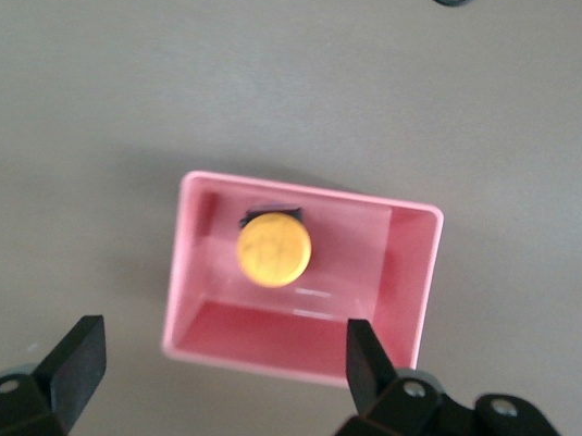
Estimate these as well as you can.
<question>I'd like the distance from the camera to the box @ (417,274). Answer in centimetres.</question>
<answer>The depth is 24.9 centimetres.</answer>
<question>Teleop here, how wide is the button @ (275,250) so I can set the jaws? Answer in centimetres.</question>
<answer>Roughly 4.0 centimetres.</answer>
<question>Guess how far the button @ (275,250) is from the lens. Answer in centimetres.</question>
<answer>22.4 centimetres or so.</answer>
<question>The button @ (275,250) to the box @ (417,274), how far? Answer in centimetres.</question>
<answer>~9.1 centimetres</answer>
